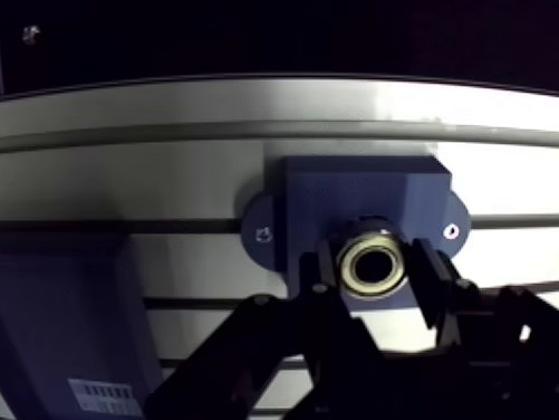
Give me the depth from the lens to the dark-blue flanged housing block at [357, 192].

18.6 cm

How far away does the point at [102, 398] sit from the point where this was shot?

26.8 cm

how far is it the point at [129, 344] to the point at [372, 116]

19.3 cm

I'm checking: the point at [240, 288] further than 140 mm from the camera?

yes

